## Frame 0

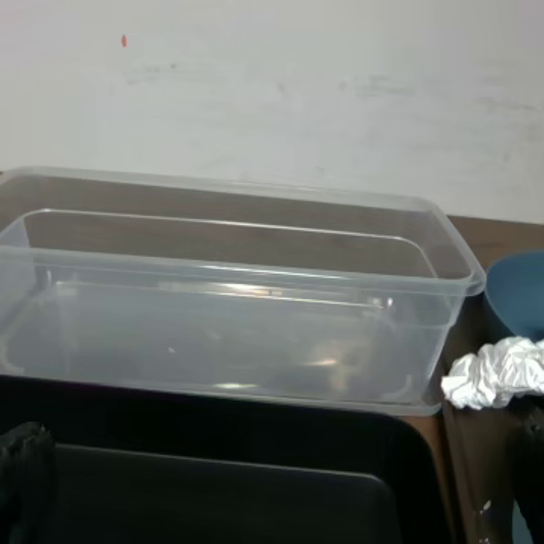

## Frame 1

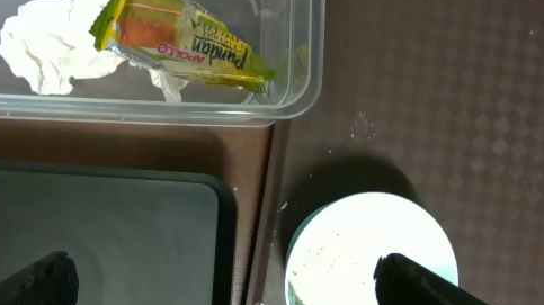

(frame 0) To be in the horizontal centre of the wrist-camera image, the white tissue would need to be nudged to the left.
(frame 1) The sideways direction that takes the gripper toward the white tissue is left.
